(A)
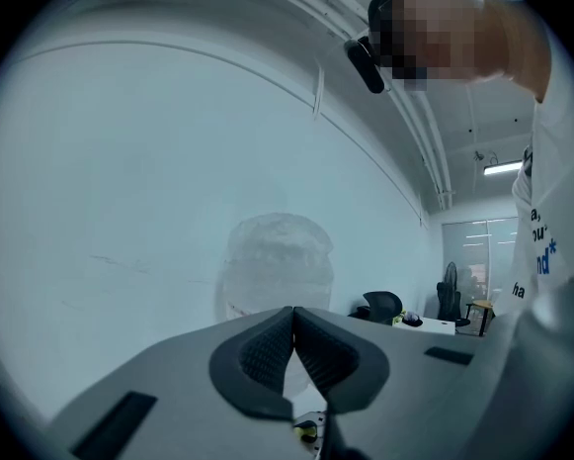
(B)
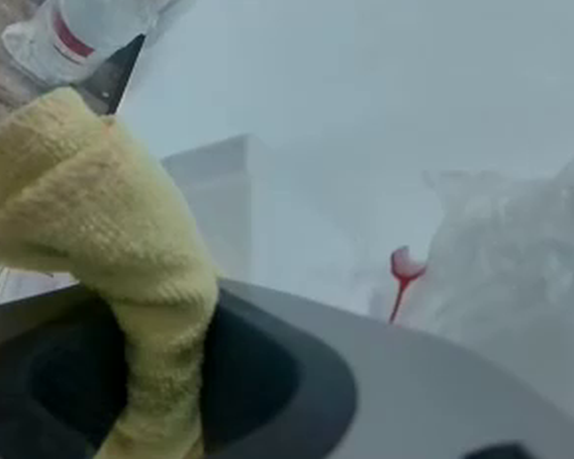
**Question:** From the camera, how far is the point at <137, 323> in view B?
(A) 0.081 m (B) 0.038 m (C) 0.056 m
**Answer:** A

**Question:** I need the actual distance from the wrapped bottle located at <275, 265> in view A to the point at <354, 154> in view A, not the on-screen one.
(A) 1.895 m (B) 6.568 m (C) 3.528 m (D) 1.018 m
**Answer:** D

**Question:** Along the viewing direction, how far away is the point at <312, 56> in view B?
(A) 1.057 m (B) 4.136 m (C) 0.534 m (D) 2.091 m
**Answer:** C

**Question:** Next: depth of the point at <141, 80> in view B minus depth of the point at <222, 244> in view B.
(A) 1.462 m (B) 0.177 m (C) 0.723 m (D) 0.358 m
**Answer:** C

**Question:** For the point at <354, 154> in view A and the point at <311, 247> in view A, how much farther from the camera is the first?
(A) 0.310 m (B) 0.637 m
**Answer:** B

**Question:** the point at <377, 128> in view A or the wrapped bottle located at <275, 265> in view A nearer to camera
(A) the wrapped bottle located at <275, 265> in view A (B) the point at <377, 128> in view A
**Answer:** A

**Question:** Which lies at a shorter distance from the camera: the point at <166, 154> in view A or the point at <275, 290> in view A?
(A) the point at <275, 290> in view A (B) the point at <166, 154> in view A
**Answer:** A

